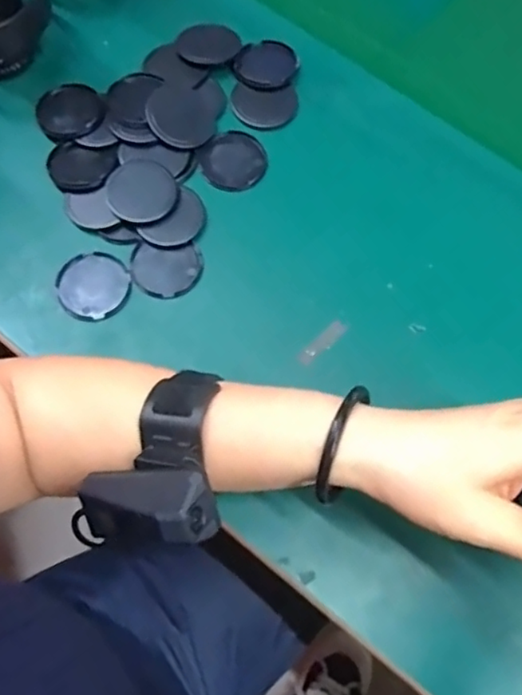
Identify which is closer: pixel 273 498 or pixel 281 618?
pixel 273 498

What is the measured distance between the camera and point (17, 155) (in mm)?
465

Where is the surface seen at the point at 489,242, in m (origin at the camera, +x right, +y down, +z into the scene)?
(0.170, -0.078, 0.461)

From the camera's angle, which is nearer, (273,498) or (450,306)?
(273,498)

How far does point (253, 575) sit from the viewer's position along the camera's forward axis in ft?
1.78

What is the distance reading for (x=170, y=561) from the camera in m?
0.53

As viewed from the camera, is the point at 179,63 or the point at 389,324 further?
the point at 179,63

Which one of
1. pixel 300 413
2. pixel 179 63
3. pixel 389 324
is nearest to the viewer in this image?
pixel 300 413

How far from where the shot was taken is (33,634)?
24.8cm

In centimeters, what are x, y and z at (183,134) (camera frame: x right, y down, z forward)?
(-5.9, -16.2, 47.2)

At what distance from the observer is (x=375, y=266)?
45.0 cm

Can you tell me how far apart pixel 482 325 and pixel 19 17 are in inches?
15.46

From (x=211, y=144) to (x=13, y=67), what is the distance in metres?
0.17

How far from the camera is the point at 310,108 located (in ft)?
1.59

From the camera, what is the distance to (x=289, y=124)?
0.48 m

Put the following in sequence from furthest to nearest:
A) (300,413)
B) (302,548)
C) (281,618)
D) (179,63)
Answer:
1. (281,618)
2. (179,63)
3. (302,548)
4. (300,413)

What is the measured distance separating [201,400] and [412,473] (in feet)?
0.35

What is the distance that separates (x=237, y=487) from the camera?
1.040 ft

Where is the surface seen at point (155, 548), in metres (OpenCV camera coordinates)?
(-0.091, 0.173, 0.533)

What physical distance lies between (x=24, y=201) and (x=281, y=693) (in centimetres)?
89.9

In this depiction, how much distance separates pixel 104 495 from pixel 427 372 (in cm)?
23.5

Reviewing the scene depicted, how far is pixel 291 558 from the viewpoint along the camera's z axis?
382 millimetres

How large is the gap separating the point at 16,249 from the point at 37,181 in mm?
54
